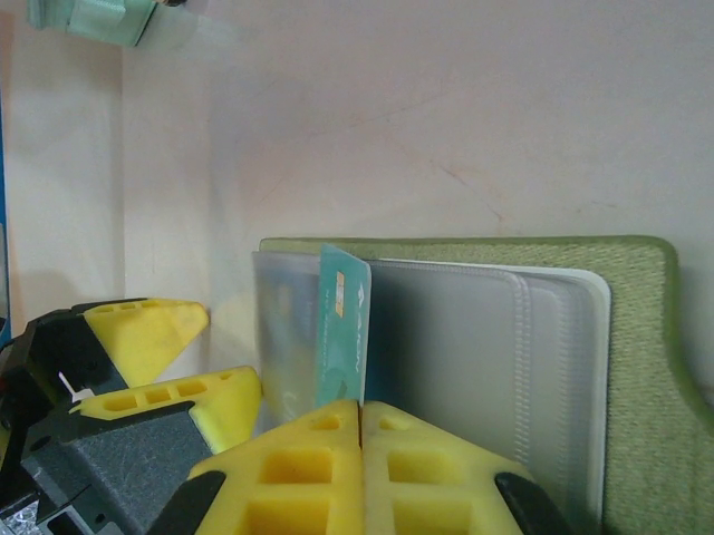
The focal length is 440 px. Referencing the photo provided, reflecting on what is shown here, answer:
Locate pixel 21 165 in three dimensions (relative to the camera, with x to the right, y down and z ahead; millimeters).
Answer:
(-414, -127, 540)

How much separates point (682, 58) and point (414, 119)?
0.058 m

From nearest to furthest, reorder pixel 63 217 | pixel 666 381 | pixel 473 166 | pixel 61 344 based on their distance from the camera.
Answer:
pixel 666 381 < pixel 473 166 < pixel 61 344 < pixel 63 217

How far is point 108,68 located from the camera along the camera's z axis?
58.5 centimetres

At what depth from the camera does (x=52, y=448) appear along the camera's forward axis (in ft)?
0.412

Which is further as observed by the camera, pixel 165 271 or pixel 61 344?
pixel 165 271

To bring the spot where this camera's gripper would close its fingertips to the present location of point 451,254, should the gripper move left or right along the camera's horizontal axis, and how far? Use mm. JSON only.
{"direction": "right", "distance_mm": 21}

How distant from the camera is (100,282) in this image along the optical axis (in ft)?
1.968

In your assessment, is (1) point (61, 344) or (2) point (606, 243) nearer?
(2) point (606, 243)

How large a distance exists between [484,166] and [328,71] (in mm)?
77

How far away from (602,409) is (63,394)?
229mm

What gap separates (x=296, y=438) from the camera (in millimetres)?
74

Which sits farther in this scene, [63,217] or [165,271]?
[63,217]

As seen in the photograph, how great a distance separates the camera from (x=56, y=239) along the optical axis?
56.6 cm

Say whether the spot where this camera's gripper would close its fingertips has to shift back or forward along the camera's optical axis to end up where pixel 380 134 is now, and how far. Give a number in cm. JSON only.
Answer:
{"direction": "forward", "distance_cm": 2.9}

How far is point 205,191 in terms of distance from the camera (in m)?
0.264

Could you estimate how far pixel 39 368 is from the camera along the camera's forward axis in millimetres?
193

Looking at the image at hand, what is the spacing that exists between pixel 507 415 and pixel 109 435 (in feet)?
0.370

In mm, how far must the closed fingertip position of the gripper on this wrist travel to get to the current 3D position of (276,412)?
87

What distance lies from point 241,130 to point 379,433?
176 millimetres

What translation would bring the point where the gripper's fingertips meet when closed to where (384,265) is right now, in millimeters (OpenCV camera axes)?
(6, -34, 22)

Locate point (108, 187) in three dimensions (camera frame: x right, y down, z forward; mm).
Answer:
(-338, -110, 597)

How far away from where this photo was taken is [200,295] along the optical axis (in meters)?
0.280

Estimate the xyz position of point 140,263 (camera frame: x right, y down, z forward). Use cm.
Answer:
(-23.6, -0.4, 47.8)

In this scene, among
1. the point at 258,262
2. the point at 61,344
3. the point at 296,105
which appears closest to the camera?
the point at 296,105

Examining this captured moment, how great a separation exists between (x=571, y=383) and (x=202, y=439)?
11.7cm

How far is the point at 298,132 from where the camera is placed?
0.537 feet
